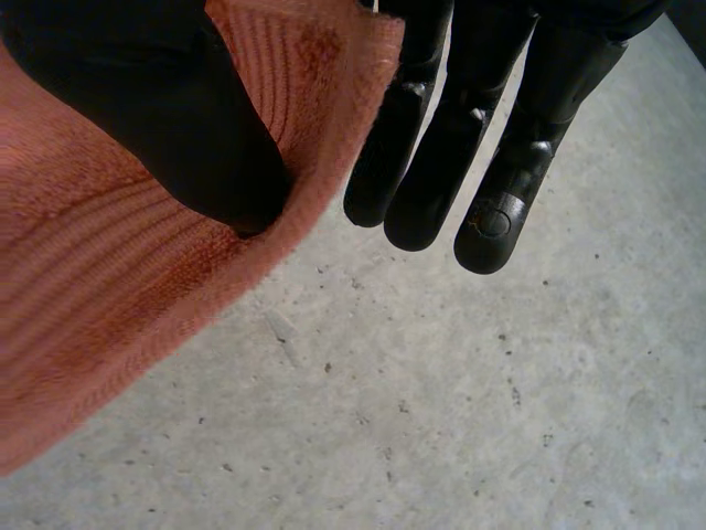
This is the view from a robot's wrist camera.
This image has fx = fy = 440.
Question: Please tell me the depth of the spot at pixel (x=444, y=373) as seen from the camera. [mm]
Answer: 574 mm.

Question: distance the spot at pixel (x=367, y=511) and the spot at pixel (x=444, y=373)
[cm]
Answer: 19.0 cm.

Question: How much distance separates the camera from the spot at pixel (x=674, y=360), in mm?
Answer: 723 mm.

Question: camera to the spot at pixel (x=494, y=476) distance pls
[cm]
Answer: 55.5 cm.

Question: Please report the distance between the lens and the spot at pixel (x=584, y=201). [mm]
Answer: 760 mm.

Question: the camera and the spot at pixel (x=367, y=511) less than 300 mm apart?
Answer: Nope.

